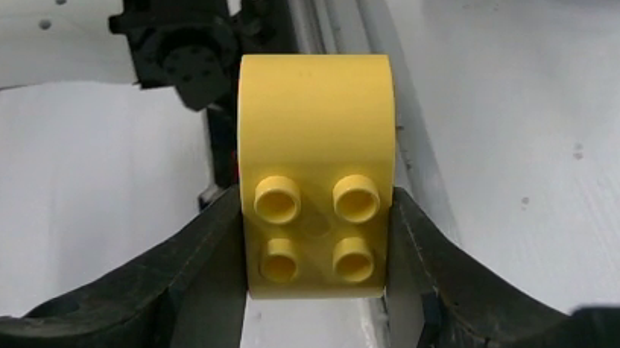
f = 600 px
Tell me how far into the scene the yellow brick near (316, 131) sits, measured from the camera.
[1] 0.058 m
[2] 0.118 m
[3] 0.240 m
[2]
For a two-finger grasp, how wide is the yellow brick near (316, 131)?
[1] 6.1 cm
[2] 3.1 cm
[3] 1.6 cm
[2]
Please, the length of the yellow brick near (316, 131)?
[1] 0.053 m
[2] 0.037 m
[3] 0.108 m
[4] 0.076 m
[1]
